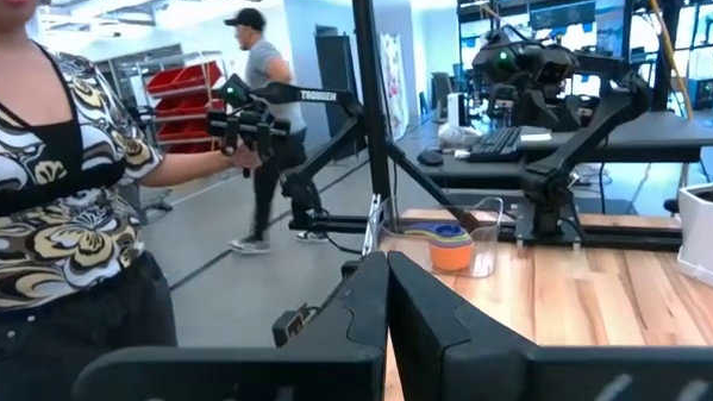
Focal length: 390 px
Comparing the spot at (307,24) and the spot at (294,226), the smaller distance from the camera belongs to the spot at (294,226).
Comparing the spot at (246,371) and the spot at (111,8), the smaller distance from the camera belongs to the spot at (246,371).
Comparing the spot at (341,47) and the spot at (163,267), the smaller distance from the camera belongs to the spot at (163,267).
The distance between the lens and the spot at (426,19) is 480 centimetres.
